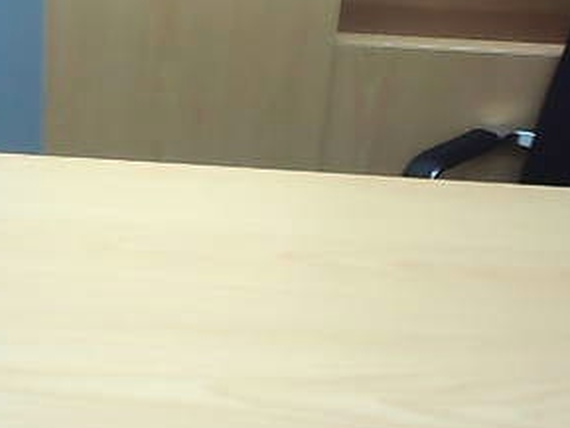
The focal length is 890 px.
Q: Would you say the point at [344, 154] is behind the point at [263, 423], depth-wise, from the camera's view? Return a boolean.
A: true
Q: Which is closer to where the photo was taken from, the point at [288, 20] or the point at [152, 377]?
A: Of the point at [288, 20] and the point at [152, 377], the shallower in depth is the point at [152, 377].
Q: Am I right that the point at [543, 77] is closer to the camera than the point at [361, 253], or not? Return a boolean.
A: false
